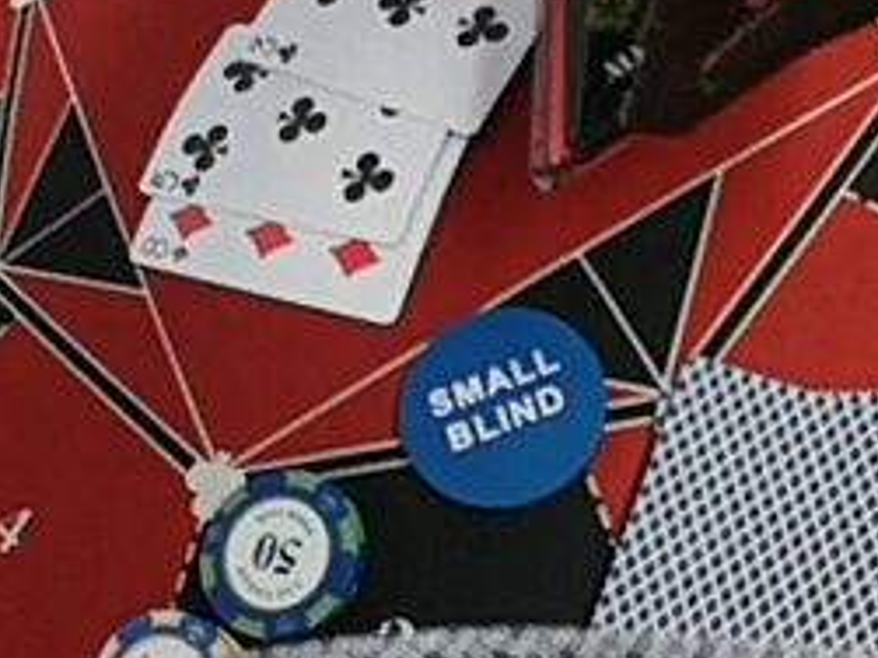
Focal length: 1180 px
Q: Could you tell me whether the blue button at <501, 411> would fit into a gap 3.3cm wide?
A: No
